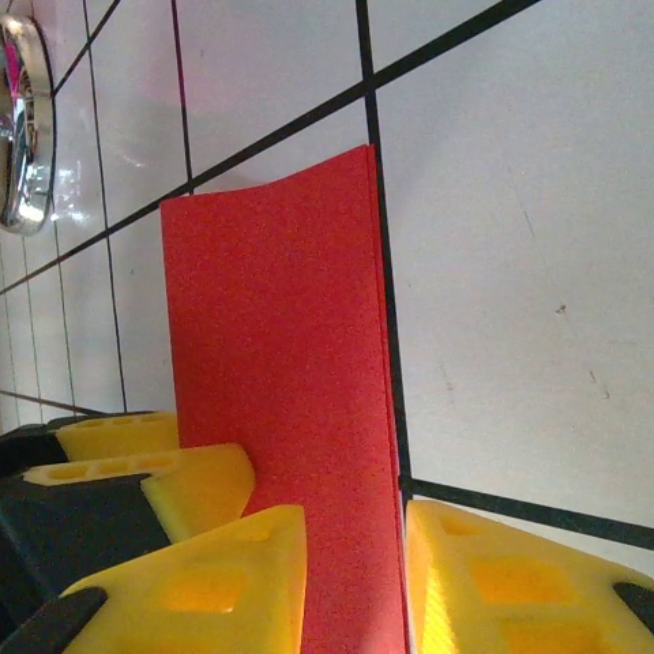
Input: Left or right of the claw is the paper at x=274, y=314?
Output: Left.
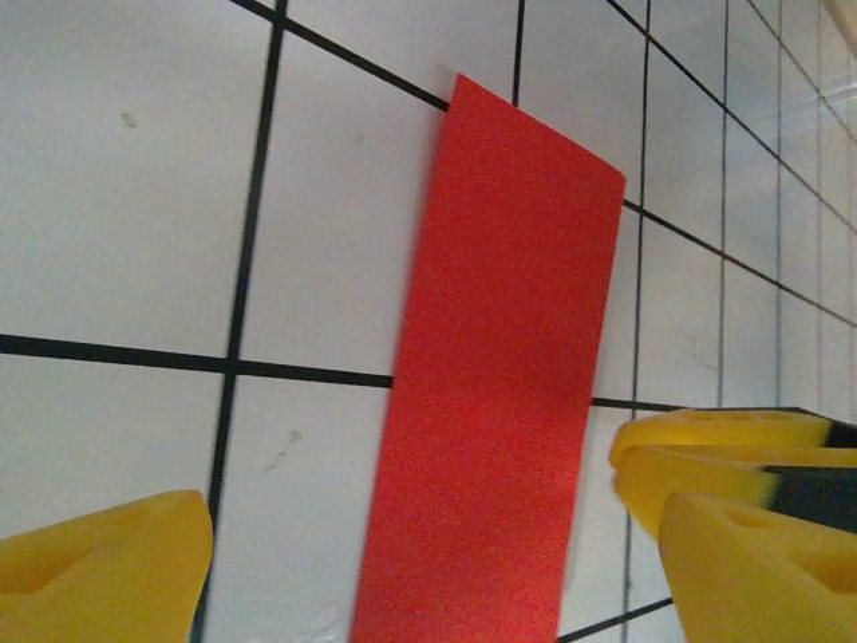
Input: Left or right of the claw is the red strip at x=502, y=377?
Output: Right.
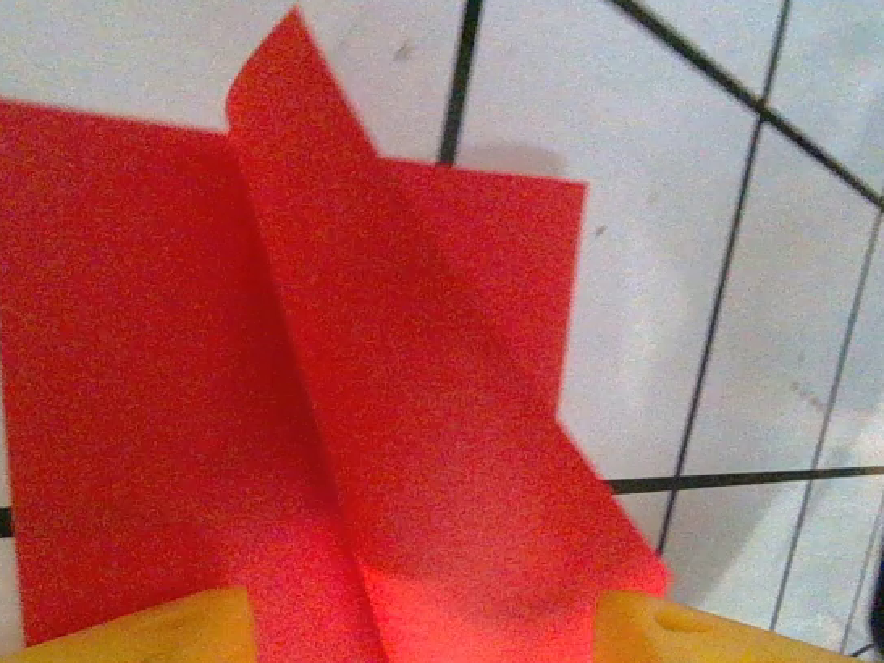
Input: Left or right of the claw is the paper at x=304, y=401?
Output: Left.
